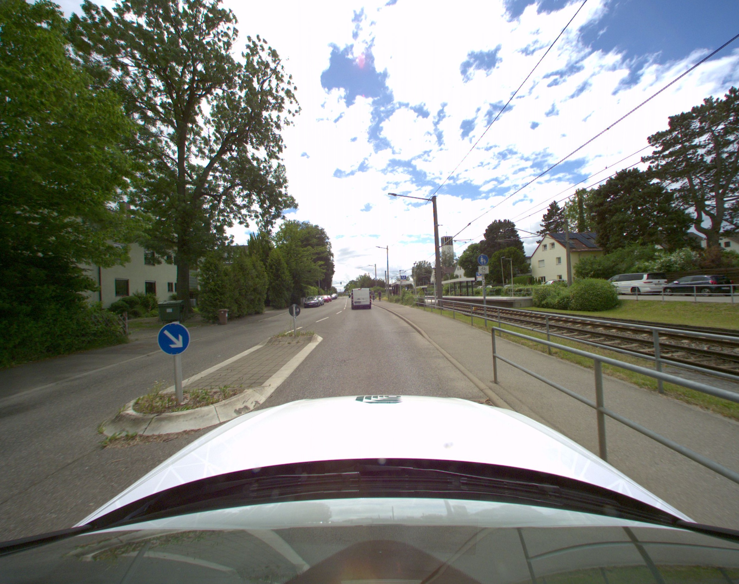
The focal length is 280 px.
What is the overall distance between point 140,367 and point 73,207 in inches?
163

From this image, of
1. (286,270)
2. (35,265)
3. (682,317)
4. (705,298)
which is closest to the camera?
(35,265)

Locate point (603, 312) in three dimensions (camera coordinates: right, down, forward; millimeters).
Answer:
(14936, 1406, 18046)

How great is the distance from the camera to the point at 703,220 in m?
31.5

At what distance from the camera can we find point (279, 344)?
332 inches

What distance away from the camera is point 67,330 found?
8501 millimetres

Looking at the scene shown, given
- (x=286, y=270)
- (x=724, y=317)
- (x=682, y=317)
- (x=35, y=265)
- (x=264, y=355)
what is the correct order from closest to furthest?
(x=264, y=355), (x=35, y=265), (x=724, y=317), (x=682, y=317), (x=286, y=270)

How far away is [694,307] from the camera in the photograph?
14649mm

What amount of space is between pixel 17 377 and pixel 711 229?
2225 inches

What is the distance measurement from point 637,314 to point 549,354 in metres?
14.2

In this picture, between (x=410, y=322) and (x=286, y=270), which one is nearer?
(x=410, y=322)

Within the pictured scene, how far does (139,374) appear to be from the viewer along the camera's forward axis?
20.0 ft

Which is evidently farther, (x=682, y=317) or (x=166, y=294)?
(x=166, y=294)

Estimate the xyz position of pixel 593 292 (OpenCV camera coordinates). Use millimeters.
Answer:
(15221, 174, 19264)

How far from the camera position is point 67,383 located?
234 inches

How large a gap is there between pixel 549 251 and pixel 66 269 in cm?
5656

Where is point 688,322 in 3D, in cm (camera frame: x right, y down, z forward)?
(1330, 135, 1172)

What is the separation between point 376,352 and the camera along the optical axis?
272 inches

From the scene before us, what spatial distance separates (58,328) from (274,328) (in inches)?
262

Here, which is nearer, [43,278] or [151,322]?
[43,278]

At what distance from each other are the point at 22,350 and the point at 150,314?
58.8 ft

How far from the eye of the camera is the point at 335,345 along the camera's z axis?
26.1 feet

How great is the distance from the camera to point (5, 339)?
702cm
